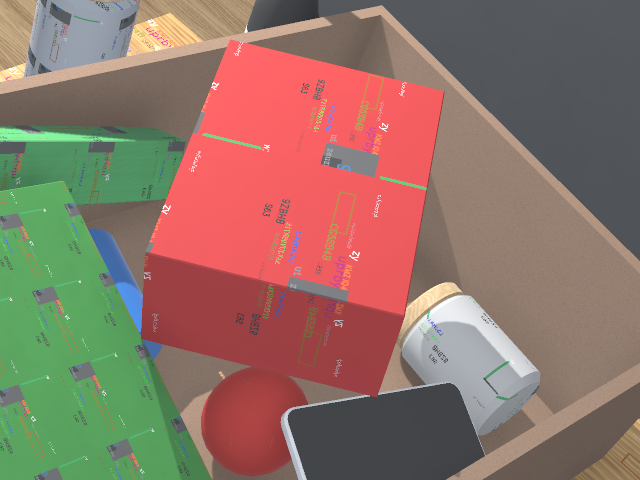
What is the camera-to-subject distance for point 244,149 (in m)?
0.73

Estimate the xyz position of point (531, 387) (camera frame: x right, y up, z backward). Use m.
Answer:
(0.167, -0.116, -0.881)

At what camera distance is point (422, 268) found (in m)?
1.02

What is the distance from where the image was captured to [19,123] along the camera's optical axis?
2.581 ft

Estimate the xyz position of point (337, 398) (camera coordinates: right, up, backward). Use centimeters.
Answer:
(1.4, -12.6, -88.8)

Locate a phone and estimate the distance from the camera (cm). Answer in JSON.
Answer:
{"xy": [384, 436], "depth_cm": 78.9}

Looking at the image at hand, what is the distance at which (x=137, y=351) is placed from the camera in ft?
2.37

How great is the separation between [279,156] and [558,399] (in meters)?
0.37

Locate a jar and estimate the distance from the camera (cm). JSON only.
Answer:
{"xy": [467, 355], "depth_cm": 87.2}

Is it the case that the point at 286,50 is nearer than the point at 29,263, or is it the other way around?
the point at 29,263

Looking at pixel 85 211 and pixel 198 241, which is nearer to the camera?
pixel 198 241

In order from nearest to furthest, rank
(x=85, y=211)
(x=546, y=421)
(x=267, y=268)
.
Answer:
(x=267, y=268) < (x=546, y=421) < (x=85, y=211)

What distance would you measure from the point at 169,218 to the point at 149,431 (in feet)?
0.44

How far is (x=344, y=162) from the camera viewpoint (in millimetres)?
736

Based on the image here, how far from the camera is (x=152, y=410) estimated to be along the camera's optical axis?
70.7 centimetres

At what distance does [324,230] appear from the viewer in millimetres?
695

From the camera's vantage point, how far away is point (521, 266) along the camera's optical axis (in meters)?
0.94

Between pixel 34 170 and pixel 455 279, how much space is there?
40.7 cm

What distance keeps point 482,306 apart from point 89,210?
34.8 cm
